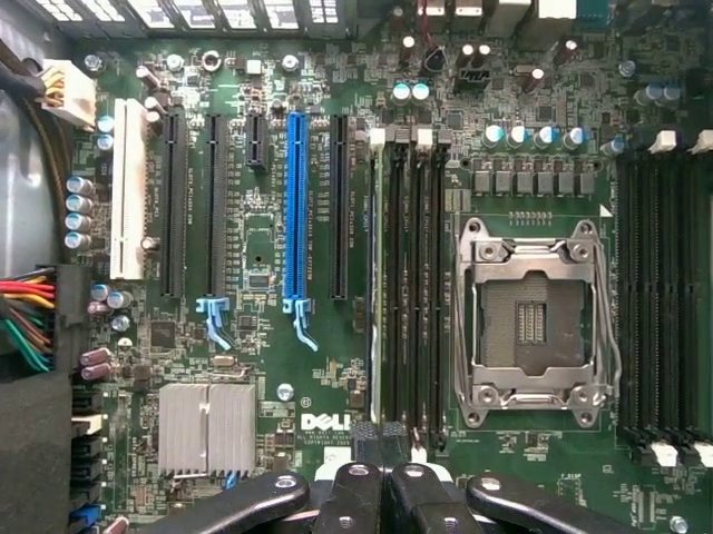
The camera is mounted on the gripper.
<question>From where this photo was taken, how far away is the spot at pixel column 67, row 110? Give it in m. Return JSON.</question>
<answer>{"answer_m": 0.201}</answer>
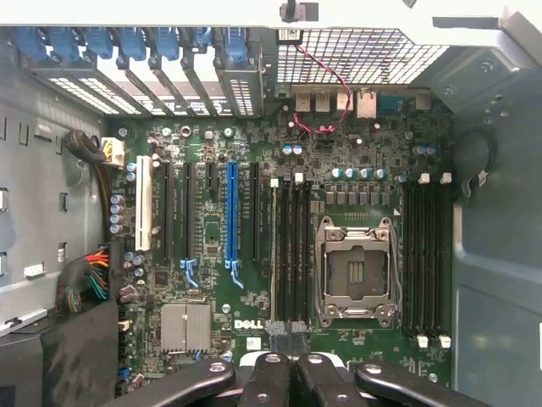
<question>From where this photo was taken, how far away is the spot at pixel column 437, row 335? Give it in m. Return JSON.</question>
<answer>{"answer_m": 0.304}</answer>
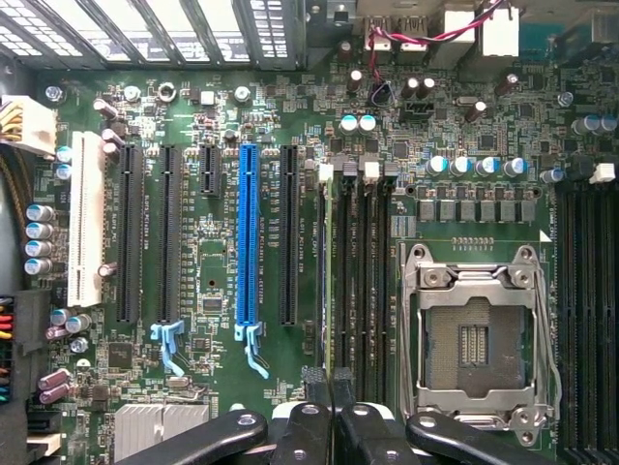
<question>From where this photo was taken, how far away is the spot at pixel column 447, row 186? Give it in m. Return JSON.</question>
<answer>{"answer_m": 0.200}</answer>
